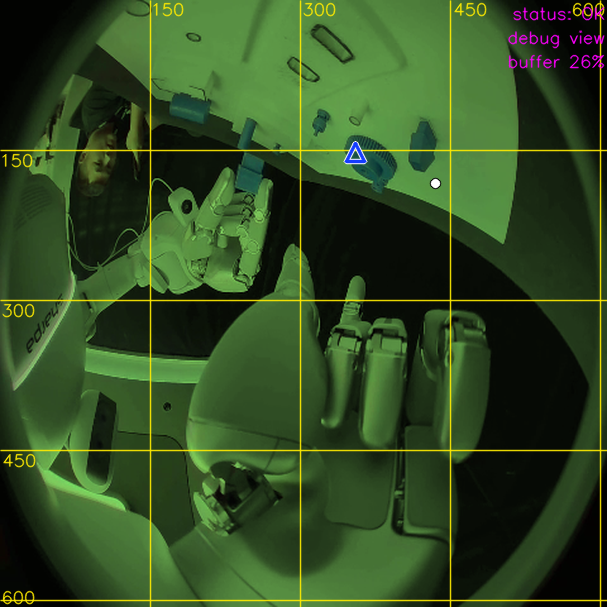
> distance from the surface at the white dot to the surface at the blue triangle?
3.4 inches
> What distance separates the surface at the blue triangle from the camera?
5.8 inches
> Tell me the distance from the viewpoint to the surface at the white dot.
5.0 inches
